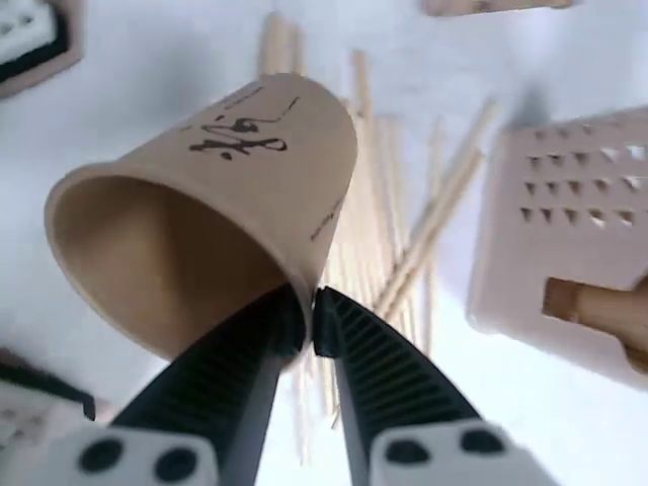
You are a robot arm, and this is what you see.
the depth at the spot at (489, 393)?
The z-distance from the camera to the spot at (489, 393) is 33.3 cm.

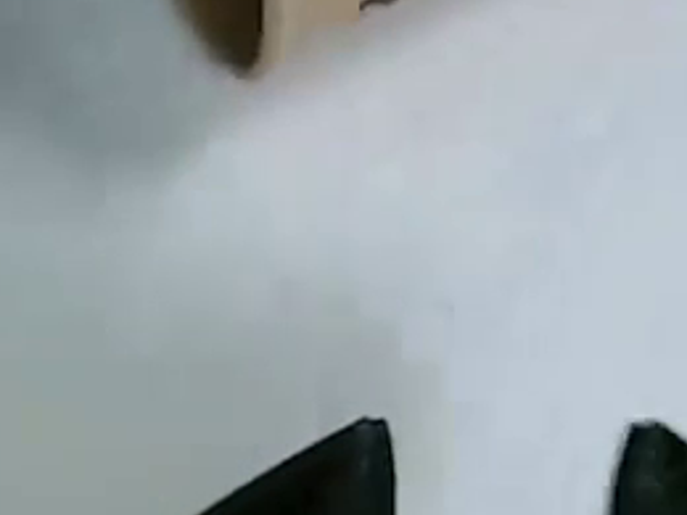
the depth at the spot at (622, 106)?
The z-distance from the camera to the spot at (622, 106) is 20.0 cm.

